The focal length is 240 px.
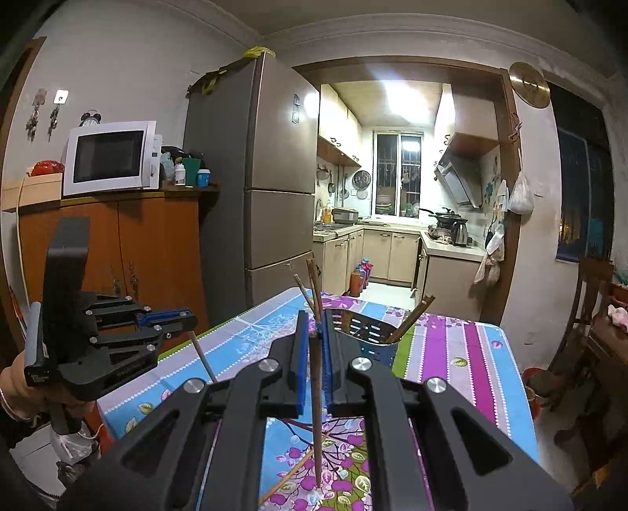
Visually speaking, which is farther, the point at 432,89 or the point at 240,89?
the point at 432,89

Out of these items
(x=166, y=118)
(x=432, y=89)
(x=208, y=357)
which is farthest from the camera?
(x=432, y=89)

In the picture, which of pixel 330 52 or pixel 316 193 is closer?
pixel 330 52

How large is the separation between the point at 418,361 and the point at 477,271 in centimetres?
137.2

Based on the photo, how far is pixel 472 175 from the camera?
6.097ft

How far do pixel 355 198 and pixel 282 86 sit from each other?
2.71 meters

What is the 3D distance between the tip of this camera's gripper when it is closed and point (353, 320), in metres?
0.31

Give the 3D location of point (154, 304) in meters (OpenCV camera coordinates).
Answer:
(-0.677, 0.187, 0.840)

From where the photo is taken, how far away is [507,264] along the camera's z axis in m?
1.17

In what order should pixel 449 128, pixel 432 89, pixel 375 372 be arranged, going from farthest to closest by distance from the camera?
pixel 432 89
pixel 449 128
pixel 375 372

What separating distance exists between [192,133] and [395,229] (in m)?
2.61

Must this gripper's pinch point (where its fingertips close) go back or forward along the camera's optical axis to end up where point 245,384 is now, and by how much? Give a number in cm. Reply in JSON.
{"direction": "back", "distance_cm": 6.5}

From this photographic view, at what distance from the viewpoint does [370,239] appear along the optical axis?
10.469 feet

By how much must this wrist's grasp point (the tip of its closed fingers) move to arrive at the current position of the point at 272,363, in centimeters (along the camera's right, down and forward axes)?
(-1.6, -0.1, -5.3)

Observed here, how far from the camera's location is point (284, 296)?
83.6cm

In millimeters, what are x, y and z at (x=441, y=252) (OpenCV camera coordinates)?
(907, -53, 1569)

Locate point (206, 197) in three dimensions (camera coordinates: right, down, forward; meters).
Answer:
(-0.554, -0.320, 1.110)

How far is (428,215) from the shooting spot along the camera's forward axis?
320.5 centimetres

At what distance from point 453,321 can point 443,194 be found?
9.847 feet

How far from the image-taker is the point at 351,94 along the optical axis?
7.374 ft

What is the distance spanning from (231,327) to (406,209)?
3393 mm

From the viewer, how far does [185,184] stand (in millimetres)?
886

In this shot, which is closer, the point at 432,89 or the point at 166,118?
the point at 166,118

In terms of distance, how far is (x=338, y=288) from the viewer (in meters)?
2.44

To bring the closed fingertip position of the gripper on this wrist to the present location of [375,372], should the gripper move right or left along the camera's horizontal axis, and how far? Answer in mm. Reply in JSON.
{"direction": "right", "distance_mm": 18}

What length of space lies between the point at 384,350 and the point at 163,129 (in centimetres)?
147.5

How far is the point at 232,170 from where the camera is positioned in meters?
1.00
